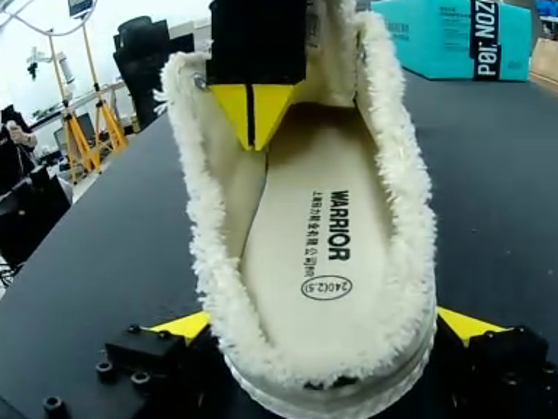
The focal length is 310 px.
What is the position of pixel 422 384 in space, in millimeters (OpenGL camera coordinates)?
(47, -62, -84)

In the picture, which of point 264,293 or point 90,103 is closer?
point 264,293

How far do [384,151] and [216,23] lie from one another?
0.10 meters

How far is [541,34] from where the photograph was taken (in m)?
1.79

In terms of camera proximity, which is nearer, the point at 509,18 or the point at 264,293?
the point at 264,293

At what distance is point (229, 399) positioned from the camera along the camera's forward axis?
0.10 metres

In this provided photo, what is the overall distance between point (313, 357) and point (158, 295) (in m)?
0.10

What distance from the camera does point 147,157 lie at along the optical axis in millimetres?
318

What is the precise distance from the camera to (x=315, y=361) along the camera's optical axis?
0.217ft

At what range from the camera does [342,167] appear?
0.467 ft

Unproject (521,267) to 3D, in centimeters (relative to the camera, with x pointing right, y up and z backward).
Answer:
(11.3, -2.9, -10.9)

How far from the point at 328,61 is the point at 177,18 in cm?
366.0

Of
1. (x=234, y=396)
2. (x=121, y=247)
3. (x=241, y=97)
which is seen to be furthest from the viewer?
(x=121, y=247)

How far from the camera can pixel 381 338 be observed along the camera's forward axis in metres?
0.07

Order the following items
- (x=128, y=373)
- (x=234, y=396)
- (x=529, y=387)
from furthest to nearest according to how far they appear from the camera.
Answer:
(x=234, y=396)
(x=128, y=373)
(x=529, y=387)

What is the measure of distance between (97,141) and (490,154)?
3.38 meters

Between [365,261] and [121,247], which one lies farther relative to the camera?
[121,247]

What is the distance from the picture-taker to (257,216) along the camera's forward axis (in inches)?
5.04

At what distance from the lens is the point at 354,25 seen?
0.11m

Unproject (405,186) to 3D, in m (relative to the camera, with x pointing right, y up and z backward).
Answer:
(0.036, 0.007, -0.082)

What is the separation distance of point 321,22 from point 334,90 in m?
0.04

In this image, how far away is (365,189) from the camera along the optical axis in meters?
0.13

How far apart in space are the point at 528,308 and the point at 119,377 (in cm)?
15.0
